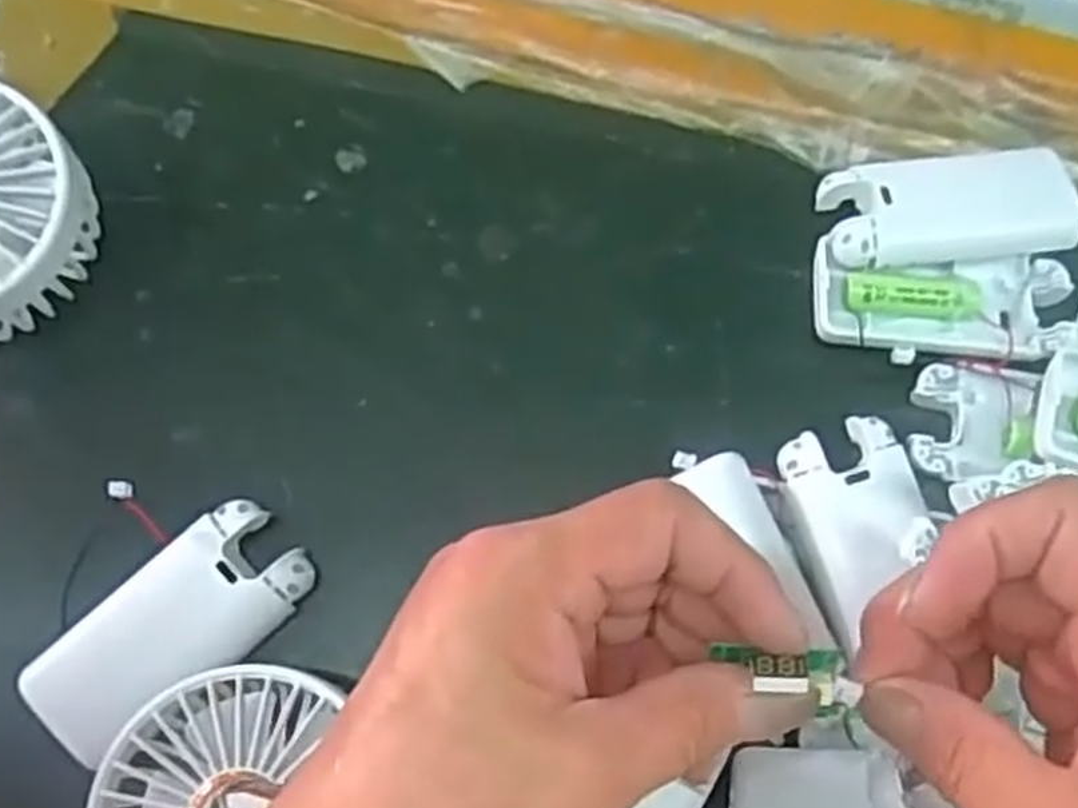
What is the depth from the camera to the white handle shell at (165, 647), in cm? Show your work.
Opposite edges: (65, 751), (300, 548)
Real span across the line of sight ~ 10.3 cm
Apparent span = sqrt((300 - 65)**2 + (751 - 548)**2) = 311 px
Focal length ~ 1060 px
Depth = focal length * real span / apparent span = 1060 * 10.3 / 311 = 35.1 cm
